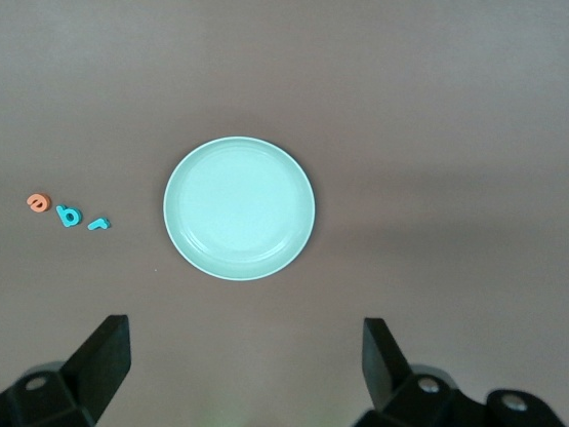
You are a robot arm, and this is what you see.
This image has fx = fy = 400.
Prompt: How wide does the pale green plate @ (240, 207) measure?
Response: 0.199 m

